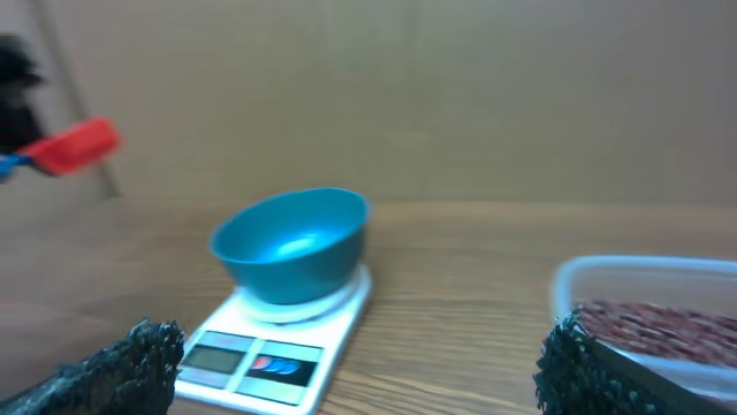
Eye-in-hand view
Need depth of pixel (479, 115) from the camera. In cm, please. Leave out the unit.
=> 56.1
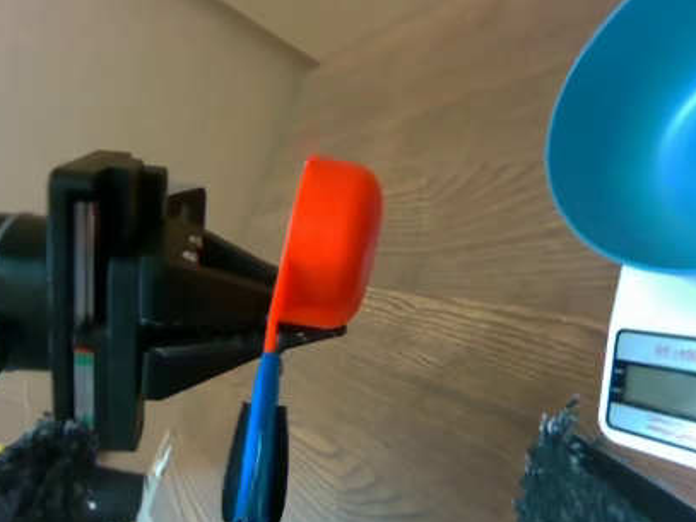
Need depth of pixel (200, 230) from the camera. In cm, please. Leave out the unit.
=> 21.6
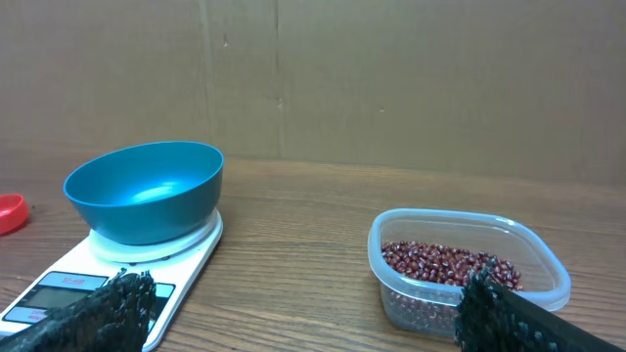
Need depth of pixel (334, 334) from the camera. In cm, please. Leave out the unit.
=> 28.5
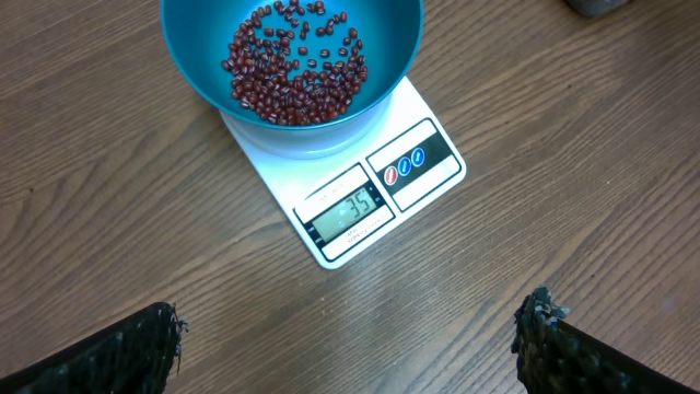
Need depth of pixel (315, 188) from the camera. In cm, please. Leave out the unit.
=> 28.9
